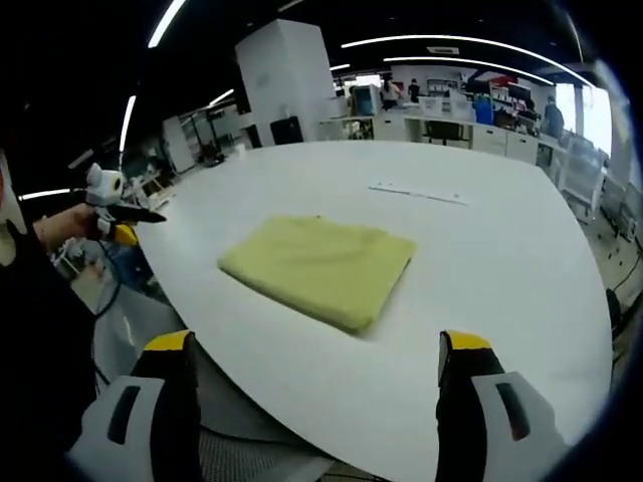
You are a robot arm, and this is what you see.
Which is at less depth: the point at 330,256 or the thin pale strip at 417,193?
Looks like the point at 330,256.
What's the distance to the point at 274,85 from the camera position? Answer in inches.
It's about 96.9 inches away.
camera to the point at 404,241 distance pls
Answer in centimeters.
I'd estimate 37.6 centimeters.
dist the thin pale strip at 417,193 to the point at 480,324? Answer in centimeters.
About 40.2 centimeters, straight-line.
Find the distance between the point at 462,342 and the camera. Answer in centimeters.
About 7.4 centimeters from the camera.
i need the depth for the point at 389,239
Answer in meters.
0.383 meters.
